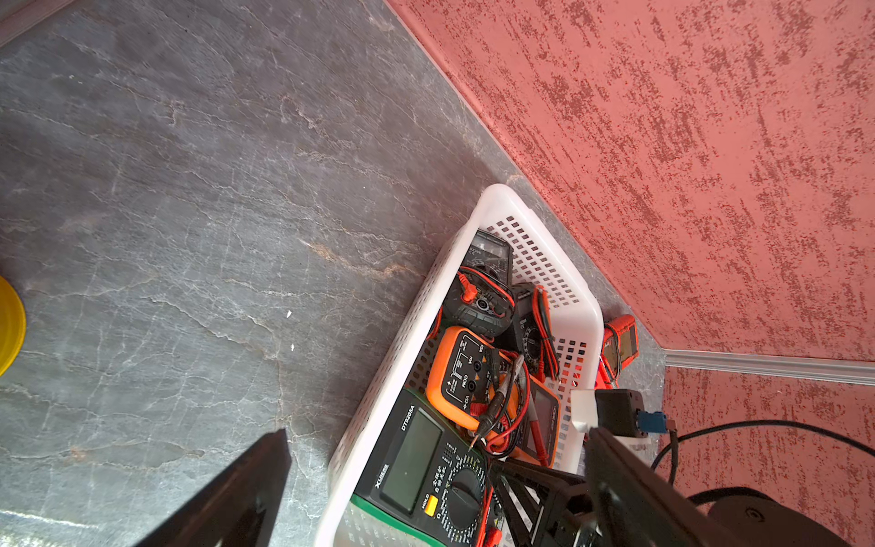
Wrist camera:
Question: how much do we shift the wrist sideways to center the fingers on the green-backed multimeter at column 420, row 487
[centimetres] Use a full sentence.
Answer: The TCP must translate sideways to align with the green-backed multimeter at column 420, row 487, by 1.1 cm left.

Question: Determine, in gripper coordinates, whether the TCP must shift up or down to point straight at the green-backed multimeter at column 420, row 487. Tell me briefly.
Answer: Move down.

